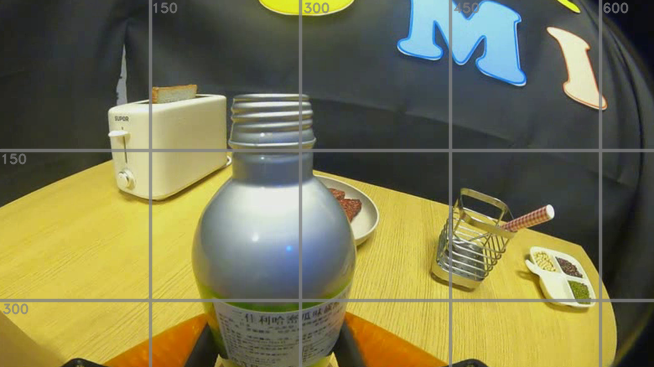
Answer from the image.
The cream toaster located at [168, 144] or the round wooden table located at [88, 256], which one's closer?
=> The round wooden table is closer.
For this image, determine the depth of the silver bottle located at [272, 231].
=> 0.077 meters, roughly.
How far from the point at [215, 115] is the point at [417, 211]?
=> I get 0.407 meters.
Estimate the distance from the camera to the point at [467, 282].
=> About 0.277 meters from the camera.
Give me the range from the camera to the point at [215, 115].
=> Somewhere near 0.456 meters.
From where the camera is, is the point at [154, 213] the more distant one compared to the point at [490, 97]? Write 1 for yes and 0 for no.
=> 0
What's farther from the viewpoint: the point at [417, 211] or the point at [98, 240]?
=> It's the point at [417, 211].
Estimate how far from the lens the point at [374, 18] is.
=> The depth is 0.521 meters.
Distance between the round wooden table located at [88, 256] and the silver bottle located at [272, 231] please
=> About 0.321 meters apart.
